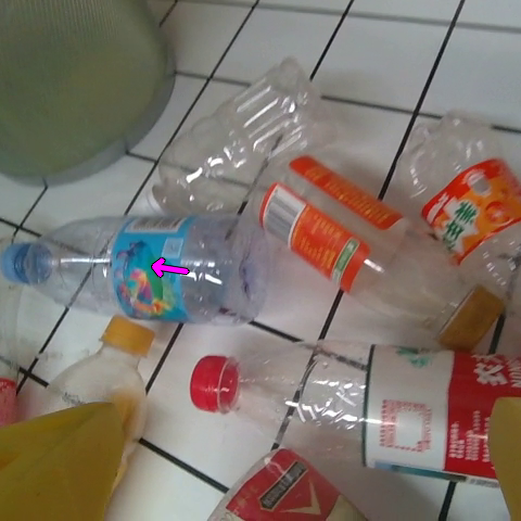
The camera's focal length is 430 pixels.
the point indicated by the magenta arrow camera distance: 25 cm
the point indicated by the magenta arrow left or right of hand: Left
